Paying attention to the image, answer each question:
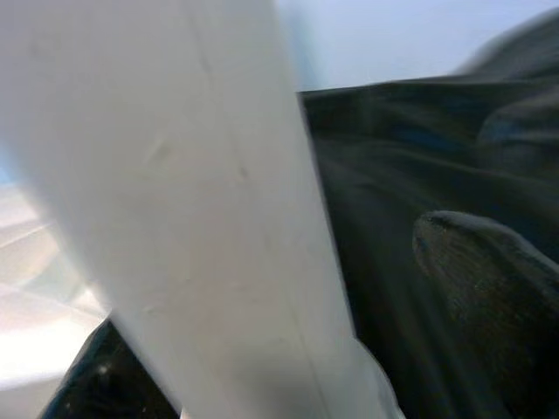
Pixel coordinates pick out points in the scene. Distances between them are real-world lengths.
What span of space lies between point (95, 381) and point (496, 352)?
0.252 feet

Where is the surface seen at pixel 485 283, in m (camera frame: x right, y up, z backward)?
(0.042, -0.016, -0.072)

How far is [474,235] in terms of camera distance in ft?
0.259

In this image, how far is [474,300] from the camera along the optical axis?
0.245 feet

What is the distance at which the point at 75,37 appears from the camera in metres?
0.063

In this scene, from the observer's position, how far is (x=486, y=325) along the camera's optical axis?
0.239 feet

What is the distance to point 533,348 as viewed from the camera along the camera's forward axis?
6.1cm

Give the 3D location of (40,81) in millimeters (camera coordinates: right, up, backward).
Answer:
(-45, 23, -67)

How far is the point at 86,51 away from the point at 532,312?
0.093 meters

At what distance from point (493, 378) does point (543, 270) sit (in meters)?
0.024

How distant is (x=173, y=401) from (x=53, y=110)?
6.2 centimetres

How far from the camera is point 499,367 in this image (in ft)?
0.228

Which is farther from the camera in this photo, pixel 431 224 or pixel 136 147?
pixel 431 224

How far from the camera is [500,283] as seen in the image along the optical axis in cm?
6.9

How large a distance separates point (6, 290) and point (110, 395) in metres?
0.211

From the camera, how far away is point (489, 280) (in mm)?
72

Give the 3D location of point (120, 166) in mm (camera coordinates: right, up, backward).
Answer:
(-28, 7, -62)

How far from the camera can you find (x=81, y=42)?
0.207ft

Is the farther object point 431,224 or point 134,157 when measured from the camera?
point 431,224

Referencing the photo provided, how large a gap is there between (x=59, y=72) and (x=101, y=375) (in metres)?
0.056
